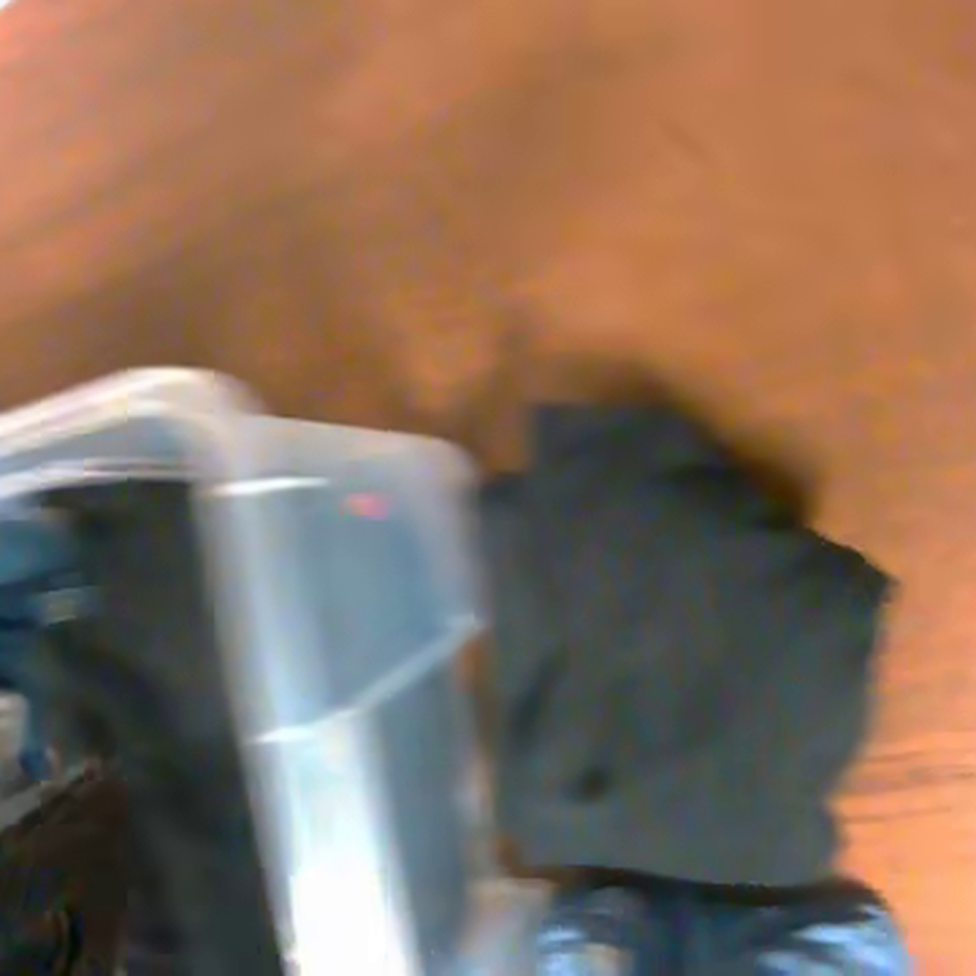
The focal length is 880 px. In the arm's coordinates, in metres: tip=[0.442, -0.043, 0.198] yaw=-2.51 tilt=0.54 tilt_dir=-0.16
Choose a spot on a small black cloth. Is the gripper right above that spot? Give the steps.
Small black cloth: at (684, 611)
Going straight down, the gripper lands at: (777, 593)
Error right in the image ≈ -0.025 m
Error up in the image ≈ -0.007 m
Image right, in the arm's axes = (cos(yaw), sin(yaw)) = (cos(-2.51), sin(-2.51)) = (-0.807, -0.590)
Image up, in the arm's axes = (-sin(yaw), cos(yaw)) = (0.590, -0.807)
Move = error right * image right + error up * image up = -0.025 * (-0.807, -0.590) + (-0.007) * (0.590, -0.807) = (0.016, 0.020) m
Target = tip + move = (0.442, -0.043) + (0.016, 0.020) = (0.458, -0.023) m
Distance to move = sqrt(0.016^2 + 0.020^2) = 0.026 m
Lined up (within 0.02 m)? 0.026 >= 0.02, so no
